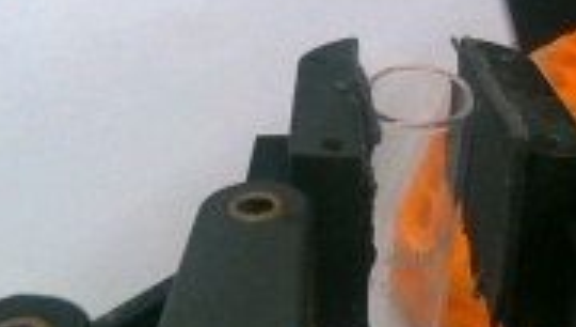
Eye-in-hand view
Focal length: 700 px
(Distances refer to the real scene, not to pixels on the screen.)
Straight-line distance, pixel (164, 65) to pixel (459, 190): 12.5 in.
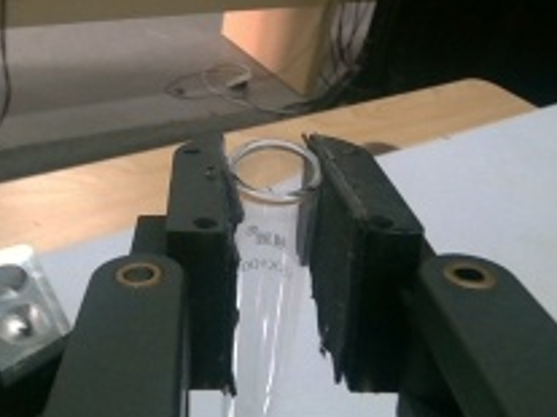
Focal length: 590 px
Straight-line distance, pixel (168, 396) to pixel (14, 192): 15.5 in.
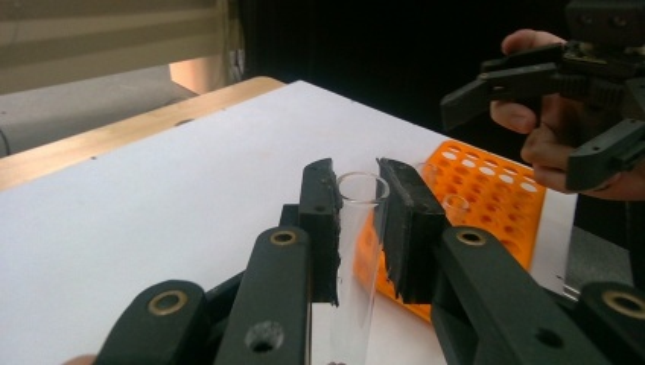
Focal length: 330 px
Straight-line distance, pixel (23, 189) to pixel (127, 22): 54.3 in.
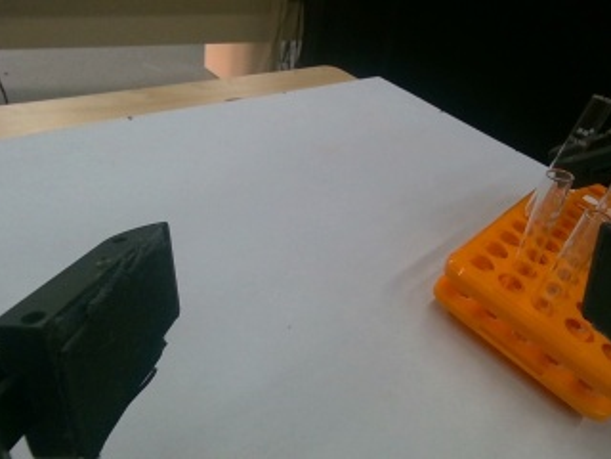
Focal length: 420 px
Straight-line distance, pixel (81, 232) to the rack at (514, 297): 11.3 in.
